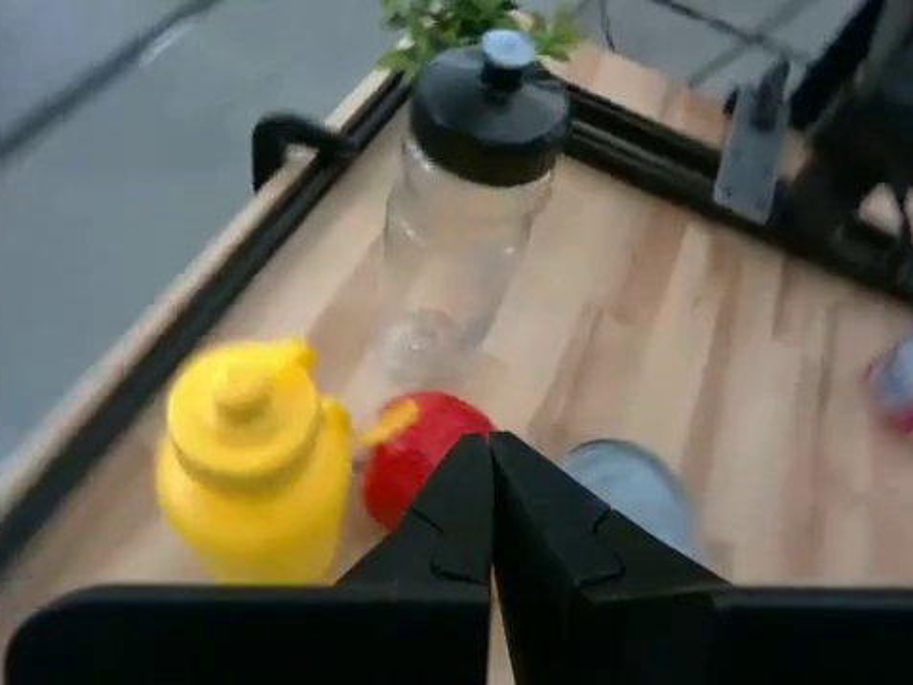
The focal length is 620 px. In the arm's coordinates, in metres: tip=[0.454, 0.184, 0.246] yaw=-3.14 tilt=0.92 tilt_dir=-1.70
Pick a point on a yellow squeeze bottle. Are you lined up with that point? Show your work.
Yellow squeeze bottle: at (257, 444)
Where the gripper would land if lowered straight down: (371, 639)
Error right in the picture ≈ -0.051 m
Error up in the picture ≈ 0.032 m
Picture right, in the arm's axes = (cos(yaw), sin(yaw)) = (cos(-3.14), sin(-3.14)) = (-1.000, -0.002)
Picture up, in the arm's axes = (-sin(yaw), cos(yaw)) = (0.002, -1.000)
Move = error right * picture right + error up * picture up = -0.051 * (-1.000, -0.002) + 0.032 * (0.002, -1.000) = (0.051, -0.032) m
Goal = tip + move = (0.454, 0.184) + (0.051, -0.032) = (0.505, 0.152) m
Length of the move = sqrt(0.051^2 + (-0.032)^2) = 0.060 m
Lined up (within 0.02 m)? 0.060 >= 0.02, so no
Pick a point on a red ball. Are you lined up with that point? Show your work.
Red ball: at (409, 455)
Where the gripper would land if lowered straight down: (371, 639)
Error right in the picture ≈ 0.008 m
Error up in the picture ≈ 0.075 m
Picture right, in the arm's axes = (cos(yaw), sin(yaw)) = (cos(-3.14), sin(-3.14)) = (-1.000, -0.002)
Picture up, in the arm's axes = (-sin(yaw), cos(yaw)) = (0.002, -1.000)
Move = error right * picture right + error up * picture up = 0.008 * (-1.000, -0.002) + 0.075 * (0.002, -1.000) = (-0.008, -0.075) m
Goal = tip + move = (0.454, 0.184) + (-0.008, -0.075) = (0.446, 0.109) m
Length of the move = sqrt((-0.008)^2 + (-0.075)^2) = 0.075 m
Lined up (within 0.02 m)? 0.075 >= 0.02, so no
